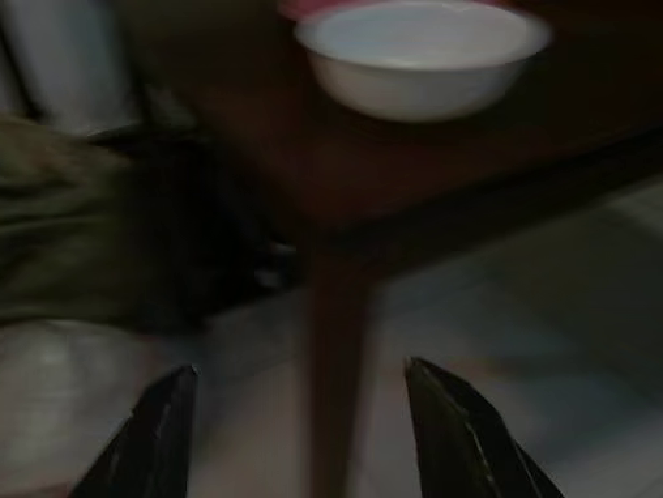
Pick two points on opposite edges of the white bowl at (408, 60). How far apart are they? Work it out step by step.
Physical span ≈ 13.4 cm
Edges: (312, 60), (524, 60)
Span in pixels = 524 - 312 = 212 px
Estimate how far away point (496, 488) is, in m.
0.07
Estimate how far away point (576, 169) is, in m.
0.33
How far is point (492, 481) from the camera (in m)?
0.07
